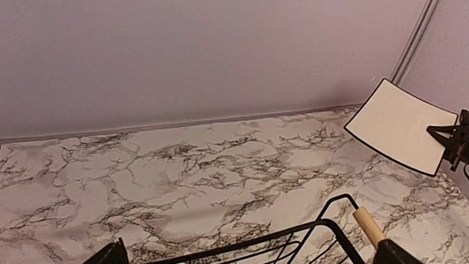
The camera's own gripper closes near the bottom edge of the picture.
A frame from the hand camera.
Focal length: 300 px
(1) How far ahead of the fingertips is the wooden handle at pixel (x=363, y=218), measured along the gripper's pointing direction? [cm]
Solution: roughly 17.5 centimeters
(2) Quick one: lateral offset from the jaws to the wooden handle at pixel (x=363, y=218)? [cm]
Solution: right 13.8 centimeters
